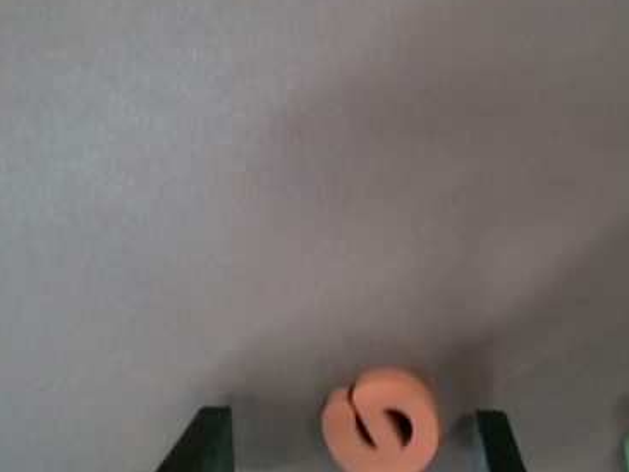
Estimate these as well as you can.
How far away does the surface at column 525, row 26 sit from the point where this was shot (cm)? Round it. Roughly 14 cm from the viewpoint.
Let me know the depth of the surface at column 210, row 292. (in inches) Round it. Close to 6 in.
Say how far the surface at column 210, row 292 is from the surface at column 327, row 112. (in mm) I get 50 mm.
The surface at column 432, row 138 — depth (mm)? The depth is 145 mm.
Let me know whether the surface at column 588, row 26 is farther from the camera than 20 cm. No
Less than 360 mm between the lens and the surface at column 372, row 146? Yes
